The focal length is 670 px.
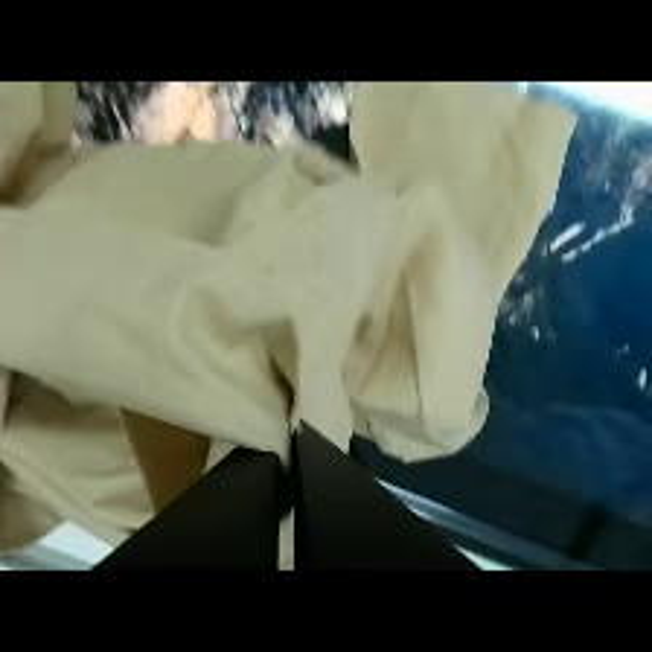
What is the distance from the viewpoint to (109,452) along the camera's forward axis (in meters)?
0.39

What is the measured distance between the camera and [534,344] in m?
0.44

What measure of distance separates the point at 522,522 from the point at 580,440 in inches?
2.69

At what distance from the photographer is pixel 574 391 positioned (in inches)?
17.34

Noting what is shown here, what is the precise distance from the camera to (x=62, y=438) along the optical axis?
378mm

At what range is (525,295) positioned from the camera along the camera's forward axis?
0.43 metres

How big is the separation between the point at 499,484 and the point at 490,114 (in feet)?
0.79

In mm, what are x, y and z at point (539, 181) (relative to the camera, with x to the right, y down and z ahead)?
(157, -110, 407)

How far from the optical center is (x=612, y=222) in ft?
1.37

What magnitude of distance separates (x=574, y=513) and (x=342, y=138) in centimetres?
29.4

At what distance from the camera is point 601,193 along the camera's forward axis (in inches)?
16.34

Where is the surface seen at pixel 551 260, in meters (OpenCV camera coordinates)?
(0.171, -0.064, 0.424)

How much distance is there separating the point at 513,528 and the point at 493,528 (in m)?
0.01

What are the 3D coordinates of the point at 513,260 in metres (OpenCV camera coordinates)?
(0.141, -0.062, 0.409)

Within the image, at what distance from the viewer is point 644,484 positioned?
0.45m

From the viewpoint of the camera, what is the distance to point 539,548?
1.512ft

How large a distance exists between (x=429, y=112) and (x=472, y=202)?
0.06 meters

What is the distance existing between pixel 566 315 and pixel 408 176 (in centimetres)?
13.6
